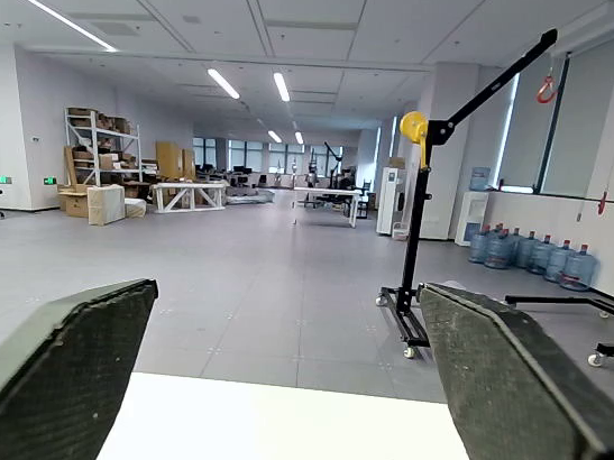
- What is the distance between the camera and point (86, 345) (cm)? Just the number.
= 6
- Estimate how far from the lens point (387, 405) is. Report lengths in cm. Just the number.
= 44
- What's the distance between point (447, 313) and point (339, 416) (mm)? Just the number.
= 391
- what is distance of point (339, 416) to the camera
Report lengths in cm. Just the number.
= 41
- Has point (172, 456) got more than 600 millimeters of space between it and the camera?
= nope
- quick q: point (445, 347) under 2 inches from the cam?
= nope
